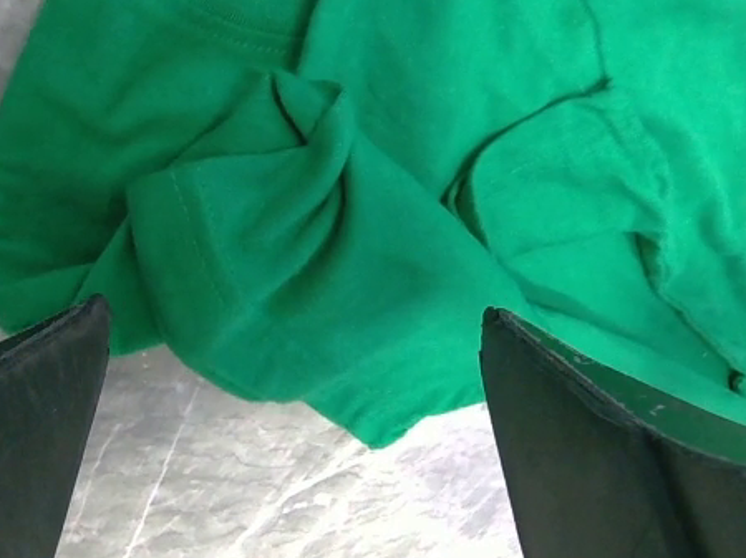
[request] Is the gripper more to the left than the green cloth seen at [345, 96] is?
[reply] yep
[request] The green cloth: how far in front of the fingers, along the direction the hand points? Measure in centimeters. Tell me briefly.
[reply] 6.2cm forward.
